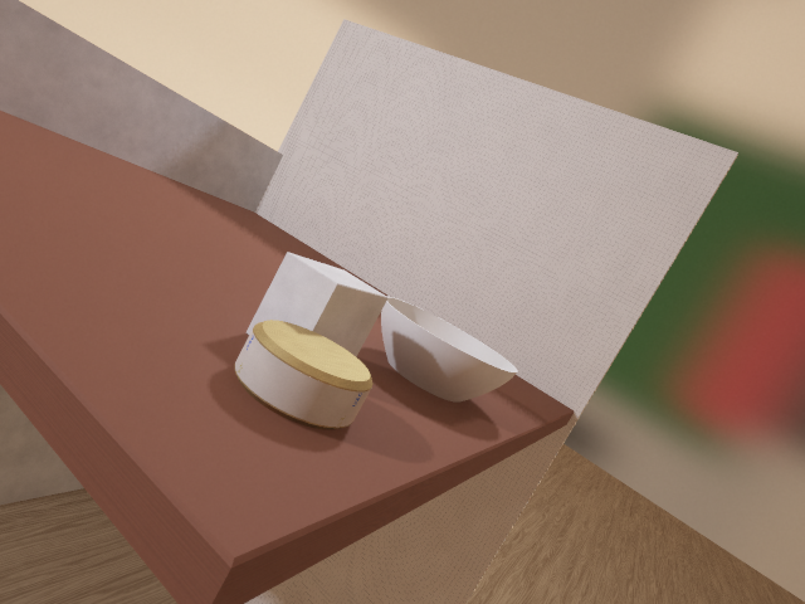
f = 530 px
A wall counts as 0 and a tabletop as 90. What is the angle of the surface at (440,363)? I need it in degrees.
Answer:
28 deg
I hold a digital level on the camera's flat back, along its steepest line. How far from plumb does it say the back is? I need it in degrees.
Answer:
6 deg
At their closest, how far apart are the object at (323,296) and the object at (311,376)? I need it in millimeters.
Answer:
6 mm
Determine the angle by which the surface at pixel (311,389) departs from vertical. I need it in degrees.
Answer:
0 deg
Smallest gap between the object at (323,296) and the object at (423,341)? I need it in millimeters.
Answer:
52 mm
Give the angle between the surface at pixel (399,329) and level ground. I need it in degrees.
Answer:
67 deg
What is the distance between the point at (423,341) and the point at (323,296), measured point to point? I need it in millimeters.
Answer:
142 mm
